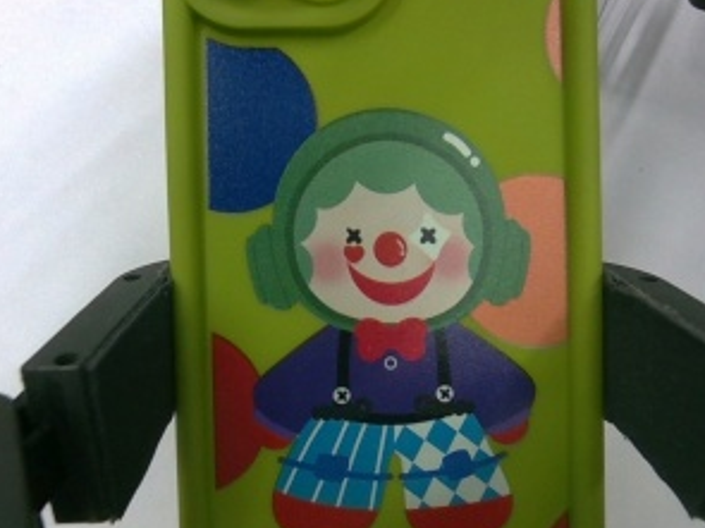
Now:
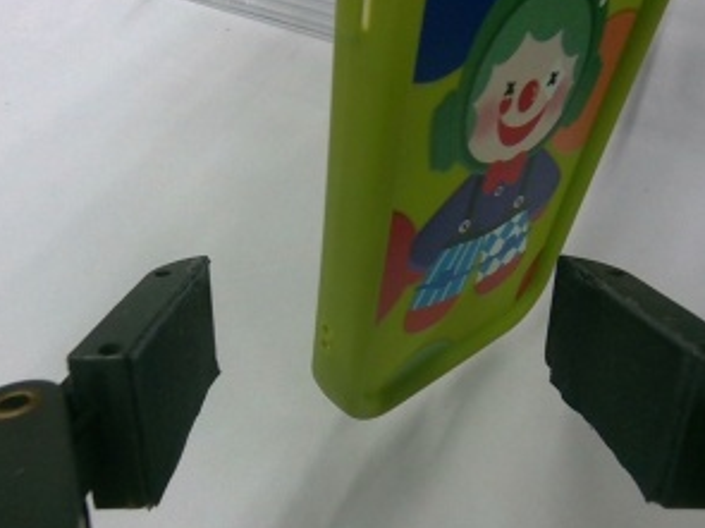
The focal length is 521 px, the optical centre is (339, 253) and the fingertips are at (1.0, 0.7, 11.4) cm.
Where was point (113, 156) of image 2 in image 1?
[97, 122]
